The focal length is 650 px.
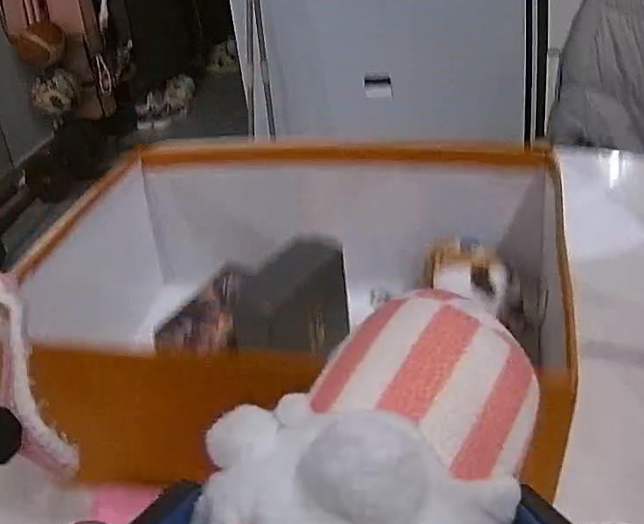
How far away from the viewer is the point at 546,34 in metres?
1.85

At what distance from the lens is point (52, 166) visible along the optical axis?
2.44 m

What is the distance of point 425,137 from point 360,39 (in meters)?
0.39

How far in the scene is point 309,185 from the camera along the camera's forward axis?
45.1cm

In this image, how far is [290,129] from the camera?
2.19 meters

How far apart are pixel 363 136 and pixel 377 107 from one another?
120mm

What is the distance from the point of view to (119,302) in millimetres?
452

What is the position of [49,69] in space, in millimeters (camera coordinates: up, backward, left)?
(876, -2654, 1206)

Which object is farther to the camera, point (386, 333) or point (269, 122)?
point (269, 122)

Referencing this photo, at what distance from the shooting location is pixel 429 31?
1.90 m

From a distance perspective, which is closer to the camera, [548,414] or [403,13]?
[548,414]

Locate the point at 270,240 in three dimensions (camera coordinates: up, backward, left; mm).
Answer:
(16, -485, 38)

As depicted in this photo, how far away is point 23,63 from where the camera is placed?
8.630 ft

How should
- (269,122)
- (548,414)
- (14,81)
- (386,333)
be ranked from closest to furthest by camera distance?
1. (386,333)
2. (548,414)
3. (269,122)
4. (14,81)

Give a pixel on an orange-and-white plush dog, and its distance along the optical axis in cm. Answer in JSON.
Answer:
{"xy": [474, 271], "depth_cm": 38.3}

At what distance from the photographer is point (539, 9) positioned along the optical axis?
5.944ft

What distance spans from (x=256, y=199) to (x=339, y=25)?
5.359ft

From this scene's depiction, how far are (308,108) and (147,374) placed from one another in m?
1.94

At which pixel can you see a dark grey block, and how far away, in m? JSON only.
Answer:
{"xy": [294, 297], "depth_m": 0.372}
